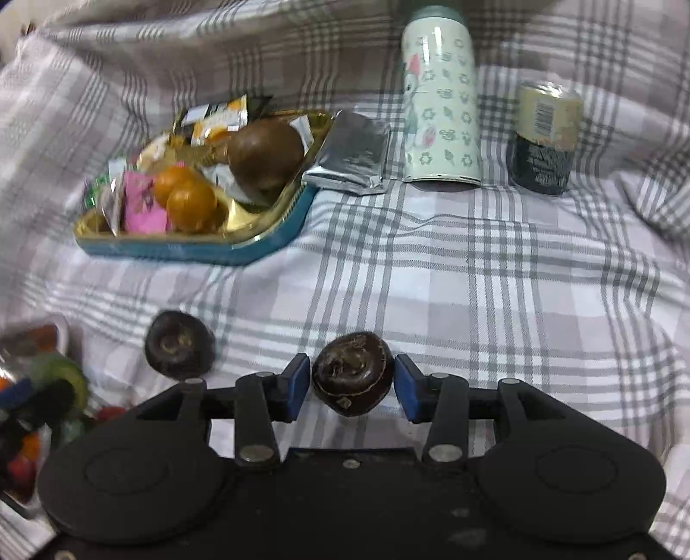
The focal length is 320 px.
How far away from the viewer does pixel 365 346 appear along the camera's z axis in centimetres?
13.1

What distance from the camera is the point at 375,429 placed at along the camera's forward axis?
0.150 m

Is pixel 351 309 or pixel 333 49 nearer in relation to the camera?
pixel 351 309

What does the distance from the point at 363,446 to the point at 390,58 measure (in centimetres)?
34.6

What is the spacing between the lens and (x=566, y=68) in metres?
0.187

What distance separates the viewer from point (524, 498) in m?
0.040

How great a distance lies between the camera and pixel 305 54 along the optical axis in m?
0.295

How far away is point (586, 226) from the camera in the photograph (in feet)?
0.651

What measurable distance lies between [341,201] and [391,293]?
3.41 inches

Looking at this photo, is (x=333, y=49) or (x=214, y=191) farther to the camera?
(x=333, y=49)

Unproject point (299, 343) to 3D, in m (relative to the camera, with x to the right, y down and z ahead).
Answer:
(-0.032, 0.036, 0.186)

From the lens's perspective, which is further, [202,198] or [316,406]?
[202,198]

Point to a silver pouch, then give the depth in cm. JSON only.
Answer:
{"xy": [352, 155], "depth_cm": 25.8}

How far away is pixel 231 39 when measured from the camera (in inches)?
10.03

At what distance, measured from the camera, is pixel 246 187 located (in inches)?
9.50

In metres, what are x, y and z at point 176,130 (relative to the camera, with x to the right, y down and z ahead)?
(-0.228, -0.196, 0.335)

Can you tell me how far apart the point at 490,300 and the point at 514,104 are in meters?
0.205

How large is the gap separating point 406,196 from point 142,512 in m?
0.243

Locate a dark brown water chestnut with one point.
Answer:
(353, 374)
